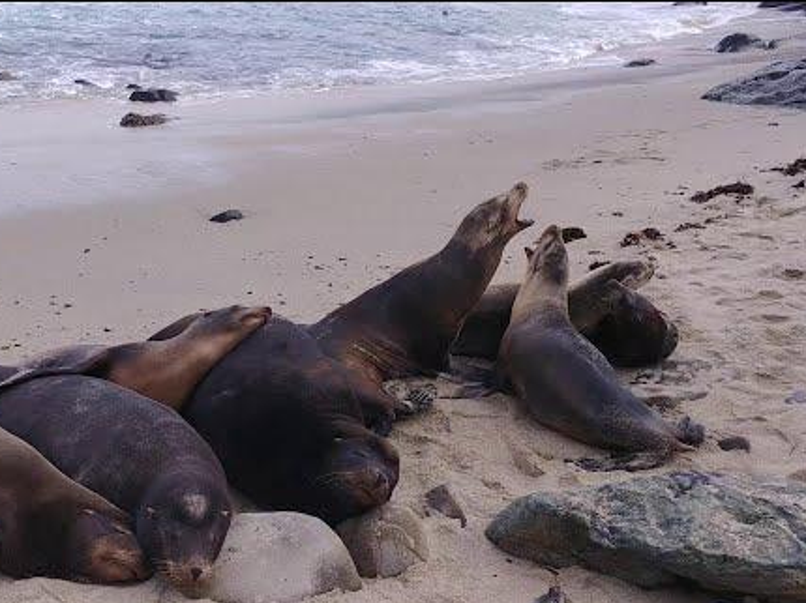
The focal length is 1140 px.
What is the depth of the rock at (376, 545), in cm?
428.9
